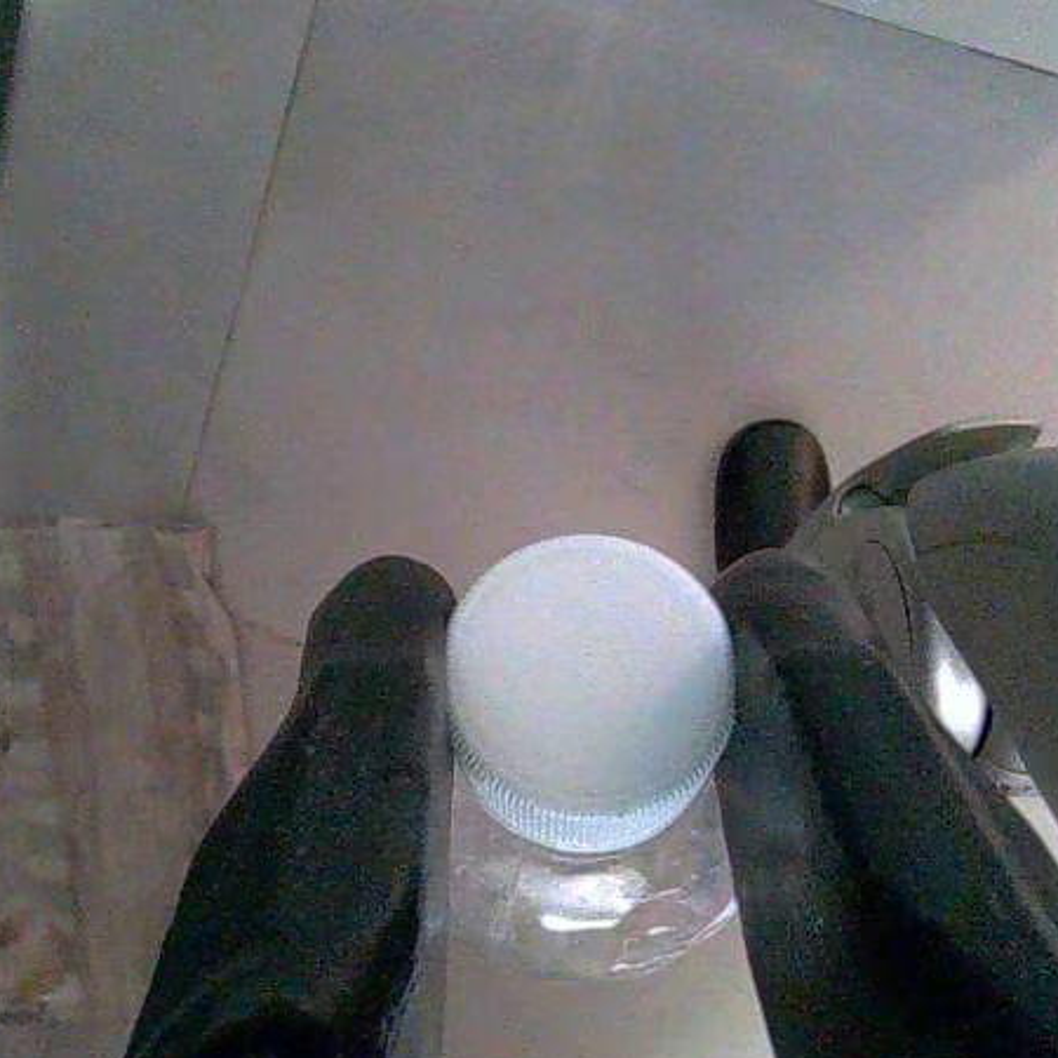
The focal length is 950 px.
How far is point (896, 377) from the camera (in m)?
0.569
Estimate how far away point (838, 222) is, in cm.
55.8
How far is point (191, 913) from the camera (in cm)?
6.0
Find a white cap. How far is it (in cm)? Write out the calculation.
Location: (588, 647)
Opposite edges: (590, 537), (590, 852)
Apparent span = 852 - 537 = 315 px
Actual span ≈ 3.0 cm
Distance from the camera = focal length · actual span / apparent span = 950 · 3.0 / 315 = 9.0 cm
